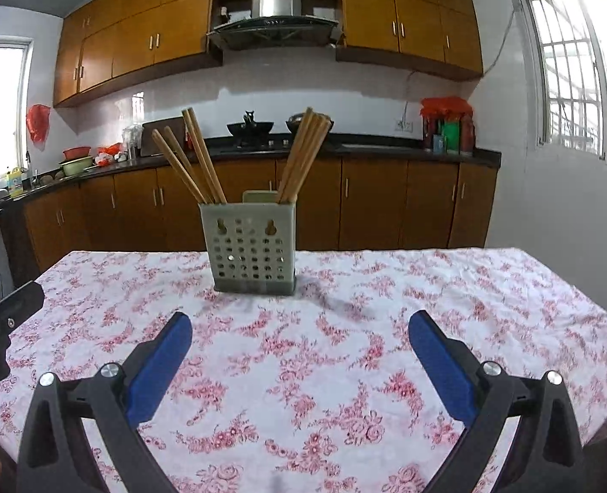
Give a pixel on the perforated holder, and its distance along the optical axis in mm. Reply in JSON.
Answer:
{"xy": [253, 247], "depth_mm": 365}

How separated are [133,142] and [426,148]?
240.9 centimetres

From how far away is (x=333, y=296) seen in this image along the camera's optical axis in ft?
1.279

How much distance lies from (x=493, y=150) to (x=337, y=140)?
1215 millimetres

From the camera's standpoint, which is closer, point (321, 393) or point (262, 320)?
point (321, 393)

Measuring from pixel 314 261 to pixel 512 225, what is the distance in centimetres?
163.6

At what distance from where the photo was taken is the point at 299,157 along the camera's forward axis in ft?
0.929

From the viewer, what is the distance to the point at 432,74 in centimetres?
166.2

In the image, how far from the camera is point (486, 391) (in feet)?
0.187

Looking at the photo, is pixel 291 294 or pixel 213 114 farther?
pixel 213 114

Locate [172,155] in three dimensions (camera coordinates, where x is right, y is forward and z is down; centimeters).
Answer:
(-15.7, 27.4, -10.8)

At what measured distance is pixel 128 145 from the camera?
1723 millimetres

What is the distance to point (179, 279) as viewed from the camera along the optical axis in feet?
1.382

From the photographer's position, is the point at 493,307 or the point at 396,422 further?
the point at 493,307

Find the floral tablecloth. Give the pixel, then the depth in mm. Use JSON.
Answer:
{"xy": [303, 391], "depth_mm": 233}

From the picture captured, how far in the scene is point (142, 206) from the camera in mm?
1486

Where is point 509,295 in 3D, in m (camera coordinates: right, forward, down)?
(0.370, 0.358, 0.090)

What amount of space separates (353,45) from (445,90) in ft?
3.249

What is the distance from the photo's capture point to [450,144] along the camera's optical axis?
5.548ft
